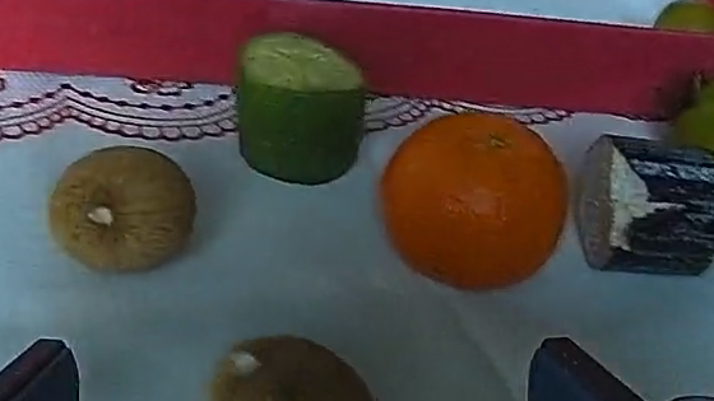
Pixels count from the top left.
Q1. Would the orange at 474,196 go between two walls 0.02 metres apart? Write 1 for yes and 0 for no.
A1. 0

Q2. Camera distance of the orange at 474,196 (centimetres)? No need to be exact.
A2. 21

